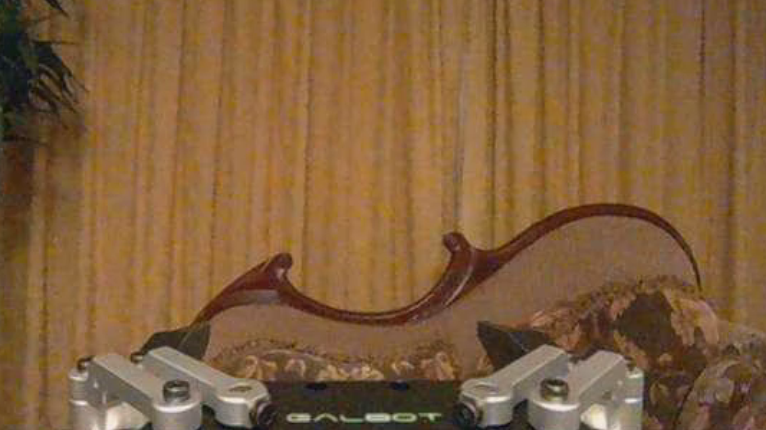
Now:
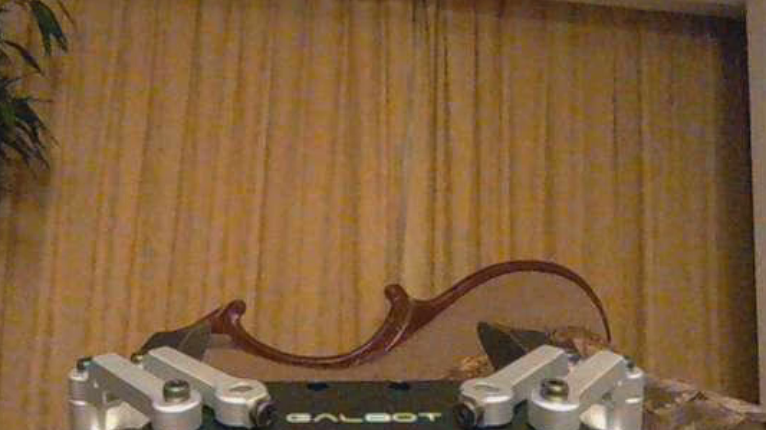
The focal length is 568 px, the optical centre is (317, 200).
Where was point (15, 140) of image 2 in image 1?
[41, 88]
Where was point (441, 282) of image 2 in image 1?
[506, 228]
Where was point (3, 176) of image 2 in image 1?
[35, 127]
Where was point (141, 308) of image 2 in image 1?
[185, 263]
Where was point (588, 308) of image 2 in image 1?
[675, 253]
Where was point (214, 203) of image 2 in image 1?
[255, 150]
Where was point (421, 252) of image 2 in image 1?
[481, 197]
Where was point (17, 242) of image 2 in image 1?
[55, 197]
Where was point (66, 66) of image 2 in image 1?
[92, 6]
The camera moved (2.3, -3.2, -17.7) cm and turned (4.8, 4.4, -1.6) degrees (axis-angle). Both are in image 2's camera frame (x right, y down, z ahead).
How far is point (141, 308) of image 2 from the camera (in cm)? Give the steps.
In image 1: (185, 263)
Lens distortion: small
Corrected for the turn = (185, 263) rotated by (-4.8, -4.4, 1.6) degrees = (134, 309)
Disparity in x = 134 − 141 = -7 px, too small to triangulate
Depth by eye ≈ 244.9 cm
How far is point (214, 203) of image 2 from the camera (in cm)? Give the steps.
In image 1: (255, 150)
Lens distortion: small
Corrected for the turn = (255, 150) rotated by (-4.8, -4.4, 1.6) degrees = (211, 195)
Disparity in y = 195 − 203 = -8 px, too small to triangulate
Depth by eye ≈ 250.5 cm
